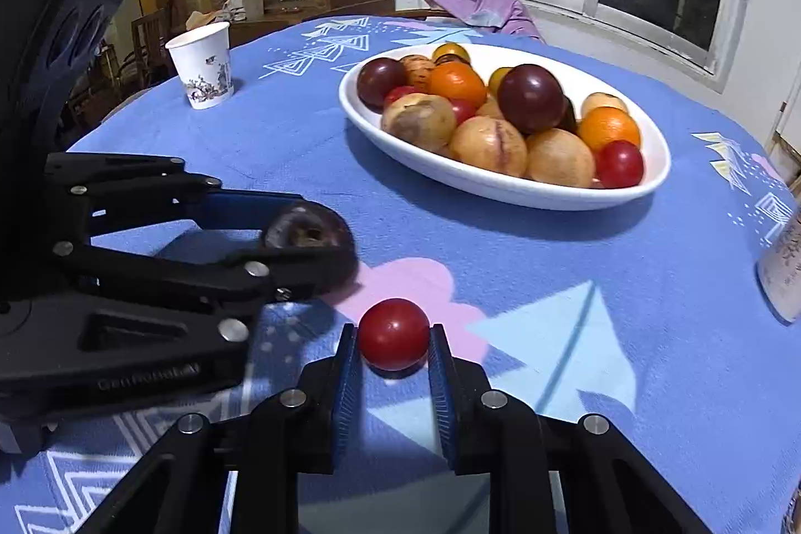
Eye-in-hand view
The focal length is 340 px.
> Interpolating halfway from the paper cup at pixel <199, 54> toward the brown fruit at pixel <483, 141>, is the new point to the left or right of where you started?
right
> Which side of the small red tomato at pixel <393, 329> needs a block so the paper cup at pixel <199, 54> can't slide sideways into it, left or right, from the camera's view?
left
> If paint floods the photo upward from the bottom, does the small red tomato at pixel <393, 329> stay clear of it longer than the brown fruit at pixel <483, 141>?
no
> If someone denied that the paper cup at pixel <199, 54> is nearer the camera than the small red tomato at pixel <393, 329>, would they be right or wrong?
right
